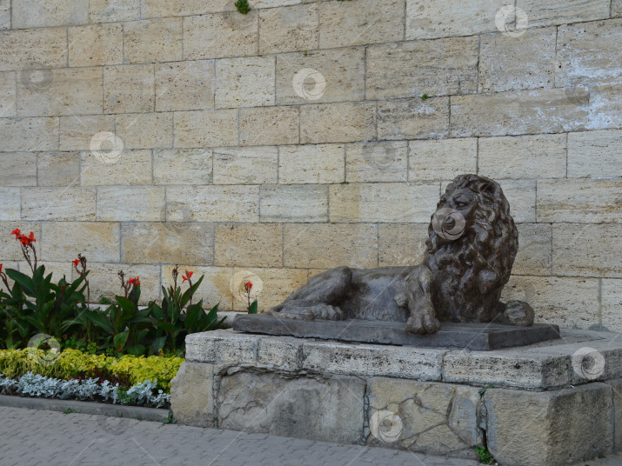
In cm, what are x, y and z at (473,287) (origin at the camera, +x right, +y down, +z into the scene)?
(108, 36, 519)

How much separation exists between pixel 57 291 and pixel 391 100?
11.7ft

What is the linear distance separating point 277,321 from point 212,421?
84 centimetres

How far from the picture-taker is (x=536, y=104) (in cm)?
655

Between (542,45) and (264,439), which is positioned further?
(542,45)

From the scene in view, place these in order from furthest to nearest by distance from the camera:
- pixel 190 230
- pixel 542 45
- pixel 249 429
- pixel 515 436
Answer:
pixel 190 230 → pixel 542 45 → pixel 249 429 → pixel 515 436

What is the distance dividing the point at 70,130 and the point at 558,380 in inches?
227

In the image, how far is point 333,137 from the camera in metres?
7.27

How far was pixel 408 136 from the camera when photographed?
23.0 feet

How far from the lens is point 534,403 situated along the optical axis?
439 cm

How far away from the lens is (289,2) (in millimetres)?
7458

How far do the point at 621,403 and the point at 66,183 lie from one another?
5840 millimetres

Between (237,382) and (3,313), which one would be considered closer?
(237,382)

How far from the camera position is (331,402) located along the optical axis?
5046 millimetres

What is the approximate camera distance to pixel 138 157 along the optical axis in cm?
797

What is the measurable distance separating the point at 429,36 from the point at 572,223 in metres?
2.06

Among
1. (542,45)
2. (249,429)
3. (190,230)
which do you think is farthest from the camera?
(190,230)

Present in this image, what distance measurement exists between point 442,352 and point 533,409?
64 centimetres

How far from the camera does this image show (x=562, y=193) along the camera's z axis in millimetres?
6460

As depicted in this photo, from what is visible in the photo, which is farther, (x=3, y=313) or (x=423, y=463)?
(x=3, y=313)

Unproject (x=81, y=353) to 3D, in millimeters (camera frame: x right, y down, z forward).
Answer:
(-1978, 1038, 6681)

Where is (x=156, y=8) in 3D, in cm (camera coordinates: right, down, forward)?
(-158, -230, 793)

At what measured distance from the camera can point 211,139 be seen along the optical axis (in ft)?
25.3
